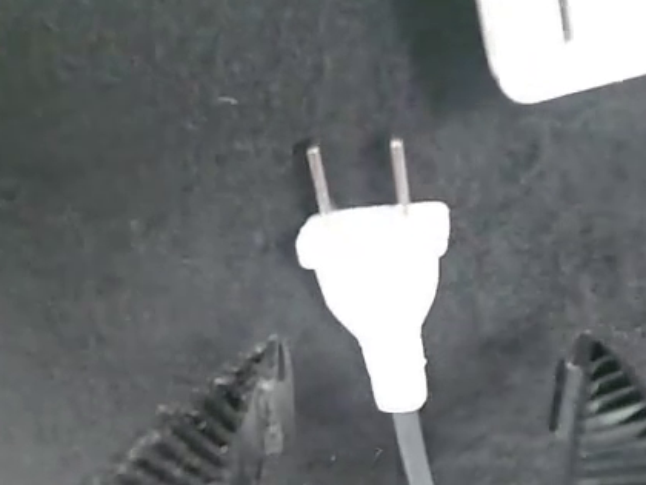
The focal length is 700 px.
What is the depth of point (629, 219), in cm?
11.9
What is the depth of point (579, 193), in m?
0.117
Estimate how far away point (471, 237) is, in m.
0.122
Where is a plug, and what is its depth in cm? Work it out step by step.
Position in the image: (374, 254)
Opposite edges: (299, 263), (437, 281)
Size in the image = √((437 - 299)² + (281 - 263)²) = 139 px
True size ≈ 2.4 cm
Depth = focal length · true size / size in the image = 700 · 2.4 / 139 = 12.1 cm
